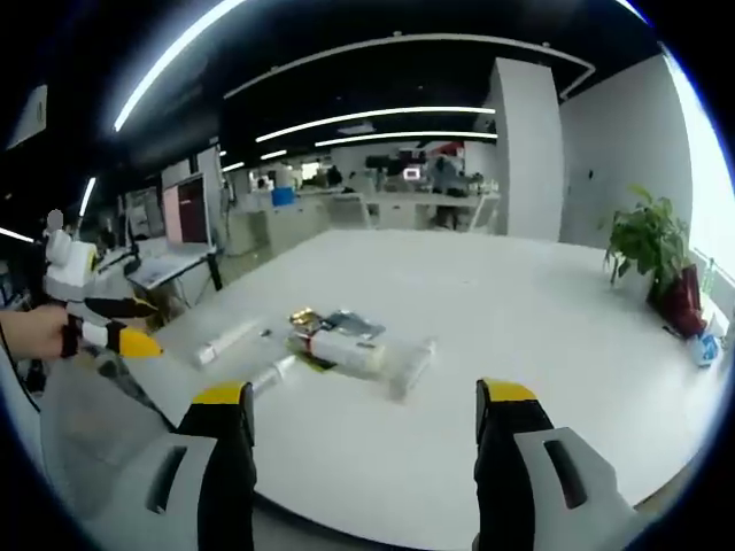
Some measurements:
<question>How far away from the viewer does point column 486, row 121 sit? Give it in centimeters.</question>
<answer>401.4cm</answer>
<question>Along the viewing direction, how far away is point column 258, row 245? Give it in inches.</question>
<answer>142.8in</answer>
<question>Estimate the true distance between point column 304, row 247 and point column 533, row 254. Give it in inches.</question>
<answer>37.7in</answer>
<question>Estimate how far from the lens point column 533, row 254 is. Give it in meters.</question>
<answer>0.780m</answer>
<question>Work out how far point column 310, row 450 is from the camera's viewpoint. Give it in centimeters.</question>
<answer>23.1cm</answer>
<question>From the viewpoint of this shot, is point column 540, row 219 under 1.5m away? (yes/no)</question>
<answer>no</answer>
